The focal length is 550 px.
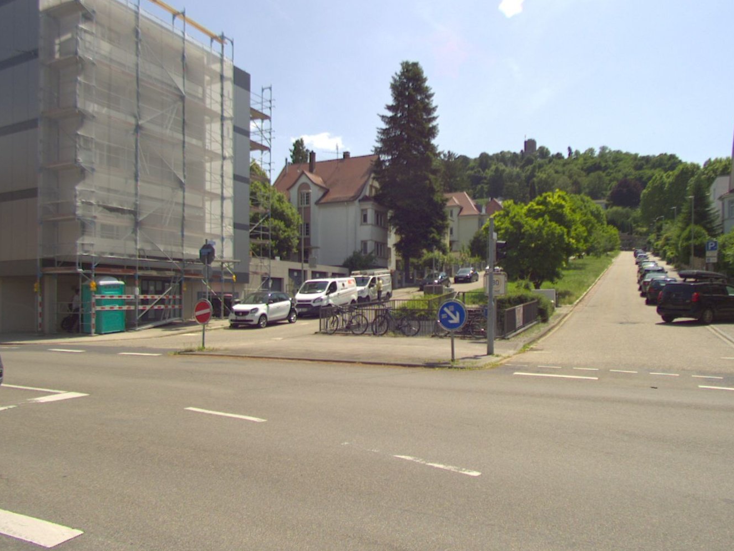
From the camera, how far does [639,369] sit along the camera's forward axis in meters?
11.3

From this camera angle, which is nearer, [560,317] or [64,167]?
[64,167]

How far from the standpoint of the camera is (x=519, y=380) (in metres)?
9.62

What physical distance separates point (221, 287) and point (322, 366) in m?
17.3

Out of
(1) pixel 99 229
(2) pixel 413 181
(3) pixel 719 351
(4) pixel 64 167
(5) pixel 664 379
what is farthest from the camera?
(2) pixel 413 181

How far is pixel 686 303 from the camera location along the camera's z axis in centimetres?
2117

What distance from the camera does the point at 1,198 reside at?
924 inches

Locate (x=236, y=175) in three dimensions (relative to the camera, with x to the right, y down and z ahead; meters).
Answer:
(-7.64, -5.65, 32.42)

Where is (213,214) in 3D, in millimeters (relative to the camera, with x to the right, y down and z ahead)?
(-7593, -2930, 27441)

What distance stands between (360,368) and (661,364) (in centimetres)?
659

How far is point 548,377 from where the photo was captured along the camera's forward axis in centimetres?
994

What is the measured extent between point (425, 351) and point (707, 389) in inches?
263

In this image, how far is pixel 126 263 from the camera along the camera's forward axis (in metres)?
23.9

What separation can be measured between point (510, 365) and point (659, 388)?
3.57 metres

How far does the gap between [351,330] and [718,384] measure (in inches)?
455

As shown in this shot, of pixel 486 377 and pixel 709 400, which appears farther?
pixel 486 377

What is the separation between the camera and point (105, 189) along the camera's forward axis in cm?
2302

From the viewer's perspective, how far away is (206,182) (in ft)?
88.6

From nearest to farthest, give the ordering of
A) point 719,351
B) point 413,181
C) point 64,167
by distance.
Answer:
point 719,351, point 64,167, point 413,181

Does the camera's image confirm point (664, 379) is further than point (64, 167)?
No

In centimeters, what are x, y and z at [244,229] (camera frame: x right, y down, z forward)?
(-727, -264, 3286)

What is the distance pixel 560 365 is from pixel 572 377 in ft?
7.49

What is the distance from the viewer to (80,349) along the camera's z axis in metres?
17.1
